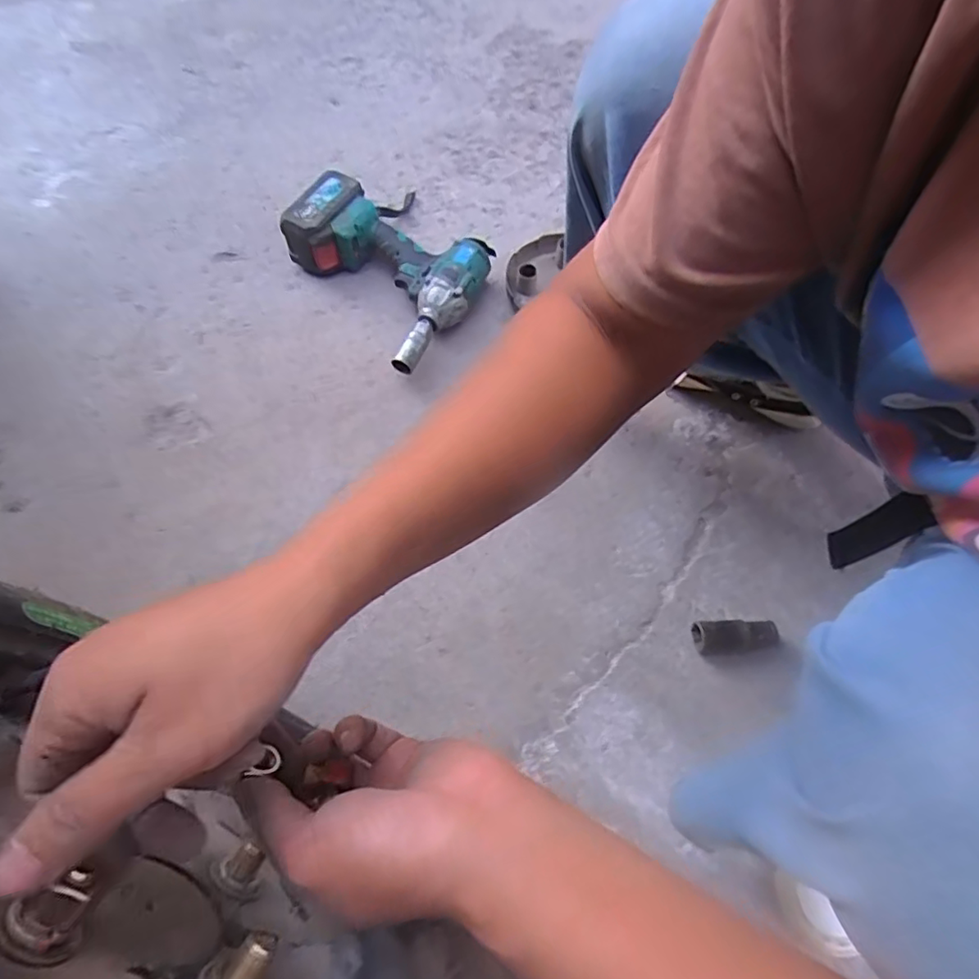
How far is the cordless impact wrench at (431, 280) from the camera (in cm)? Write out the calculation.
Edge pixels: (316, 180), (459, 323)
Actual size across the line of sight ≈ 25.9 cm
Size in pixels = √((459 − 316)² + (323 − 180)²) = 202 px
Focal length ≈ 560 px
Depth = focal length × actual size / size in pixels = 560 × 25.9 / 202 = 71.8 cm
